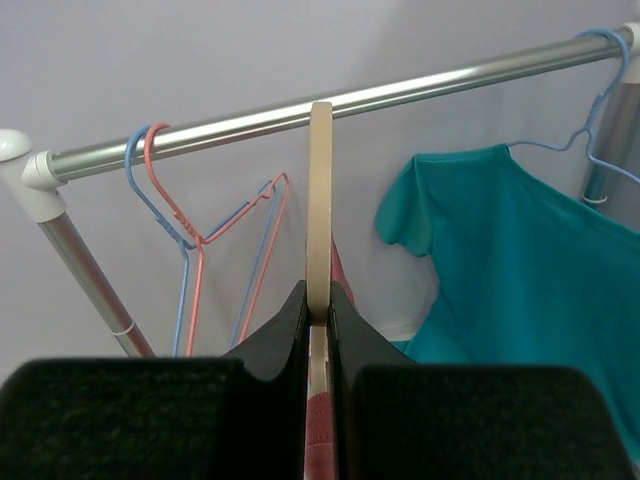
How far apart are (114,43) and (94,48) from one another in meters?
0.023

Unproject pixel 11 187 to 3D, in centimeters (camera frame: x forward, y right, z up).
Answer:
(25.8, -20.9, 3.7)

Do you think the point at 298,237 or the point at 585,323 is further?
the point at 298,237

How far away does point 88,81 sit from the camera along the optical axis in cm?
43.7

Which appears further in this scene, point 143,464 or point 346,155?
point 346,155

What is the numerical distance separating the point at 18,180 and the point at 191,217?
0.311m

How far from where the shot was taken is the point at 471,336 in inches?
24.57

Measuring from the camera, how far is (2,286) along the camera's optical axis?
599mm

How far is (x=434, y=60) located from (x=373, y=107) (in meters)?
0.254

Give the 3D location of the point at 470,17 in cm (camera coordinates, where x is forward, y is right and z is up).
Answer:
(45.1, 17.0, 26.3)

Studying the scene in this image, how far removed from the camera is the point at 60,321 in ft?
2.162

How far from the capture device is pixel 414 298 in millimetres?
739

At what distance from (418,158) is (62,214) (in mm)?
400

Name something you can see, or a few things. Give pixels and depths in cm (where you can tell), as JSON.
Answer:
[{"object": "teal shirt", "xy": [520, 260], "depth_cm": 45.4}, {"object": "beige hanger", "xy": [320, 200]}, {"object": "rail", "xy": [400, 95], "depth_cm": 27.7}]

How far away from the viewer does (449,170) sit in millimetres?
474

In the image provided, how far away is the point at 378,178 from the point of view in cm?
56.9

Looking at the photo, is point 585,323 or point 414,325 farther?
point 414,325

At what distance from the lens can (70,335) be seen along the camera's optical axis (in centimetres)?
68.4
